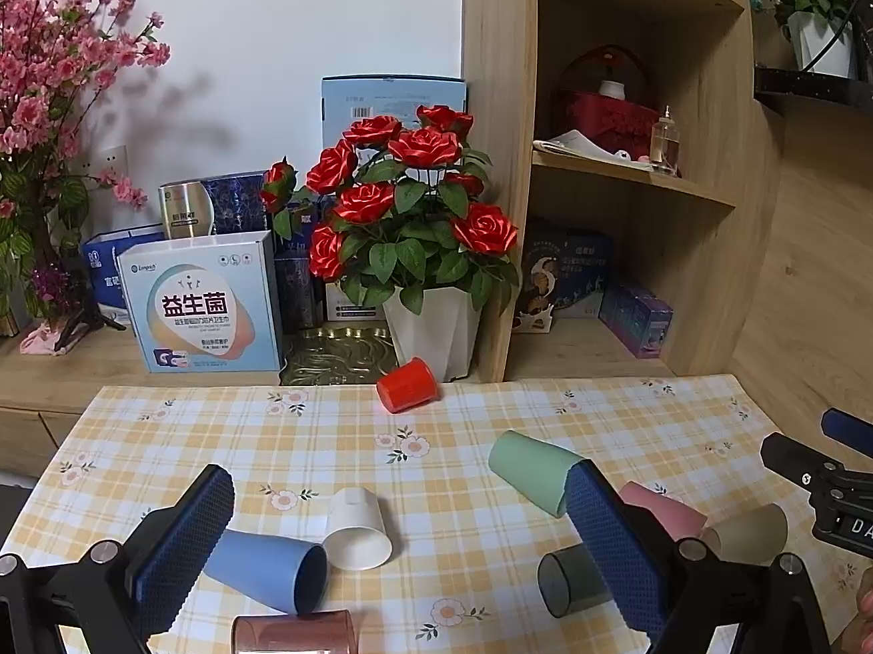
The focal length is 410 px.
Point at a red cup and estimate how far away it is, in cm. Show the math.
Position in the image: (405, 387)
Endpoints: (378, 395), (433, 375)
Size in the image = √((433 - 378)² + (395 - 375)²) = 59 px
Physical size ≈ 7.9 cm
Depth = focal length × physical size / size in the image = 410 × 7.9 / 59 = 54.9 cm
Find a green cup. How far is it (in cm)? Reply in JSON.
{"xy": [535, 468], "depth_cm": 40.5}
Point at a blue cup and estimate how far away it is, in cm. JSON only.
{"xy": [279, 573], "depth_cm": 28.1}
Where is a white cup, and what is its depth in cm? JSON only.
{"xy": [357, 543], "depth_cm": 35.2}
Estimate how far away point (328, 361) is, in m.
0.729
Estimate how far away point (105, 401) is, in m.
0.554
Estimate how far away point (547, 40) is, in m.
0.622
